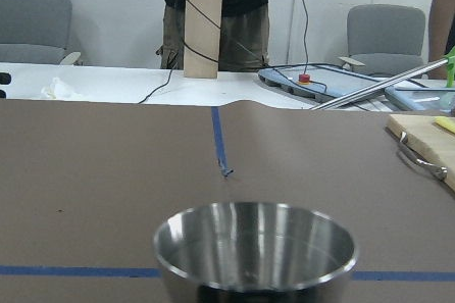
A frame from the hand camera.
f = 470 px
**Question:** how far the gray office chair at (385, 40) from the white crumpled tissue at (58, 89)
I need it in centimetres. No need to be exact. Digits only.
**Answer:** 191

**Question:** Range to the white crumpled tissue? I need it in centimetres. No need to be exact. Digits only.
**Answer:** 104

